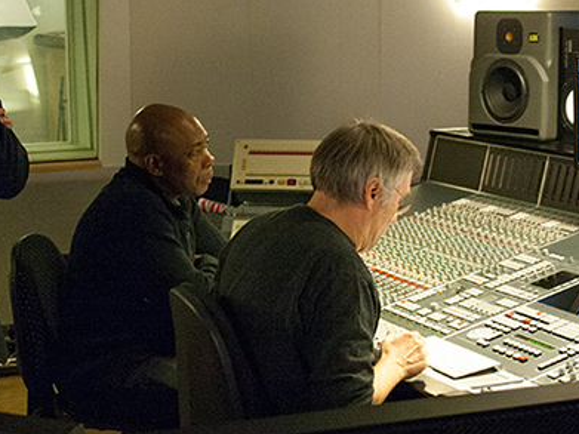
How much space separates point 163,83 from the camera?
4436 millimetres

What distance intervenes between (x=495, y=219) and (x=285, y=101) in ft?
5.76

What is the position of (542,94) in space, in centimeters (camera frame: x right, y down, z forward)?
(77, -38, 312)

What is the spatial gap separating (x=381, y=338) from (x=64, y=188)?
97.8 inches

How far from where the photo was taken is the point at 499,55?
3.26m

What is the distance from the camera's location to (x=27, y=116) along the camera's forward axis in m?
4.53

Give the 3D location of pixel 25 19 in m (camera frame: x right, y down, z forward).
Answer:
(-1.10, -0.83, 4.44)

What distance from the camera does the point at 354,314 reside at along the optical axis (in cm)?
179

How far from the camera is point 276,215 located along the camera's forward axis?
1.94m

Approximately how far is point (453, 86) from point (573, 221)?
1725 mm

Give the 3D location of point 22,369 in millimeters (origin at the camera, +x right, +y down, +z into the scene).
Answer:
(-642, 369, 2578)

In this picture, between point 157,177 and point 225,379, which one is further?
point 157,177

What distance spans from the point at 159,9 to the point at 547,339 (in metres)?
2.76

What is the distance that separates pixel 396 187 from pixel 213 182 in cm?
228

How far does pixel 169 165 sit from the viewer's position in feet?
9.17

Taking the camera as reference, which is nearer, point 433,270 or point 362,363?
point 362,363

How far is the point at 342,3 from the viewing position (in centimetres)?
443

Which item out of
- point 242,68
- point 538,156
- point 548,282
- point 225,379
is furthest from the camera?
point 242,68

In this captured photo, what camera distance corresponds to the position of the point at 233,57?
14.6ft

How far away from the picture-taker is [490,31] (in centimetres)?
329

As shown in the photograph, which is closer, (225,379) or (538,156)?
(225,379)

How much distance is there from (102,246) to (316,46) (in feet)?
6.91

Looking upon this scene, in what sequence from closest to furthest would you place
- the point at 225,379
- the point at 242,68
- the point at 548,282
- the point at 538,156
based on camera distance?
the point at 225,379 < the point at 548,282 < the point at 538,156 < the point at 242,68
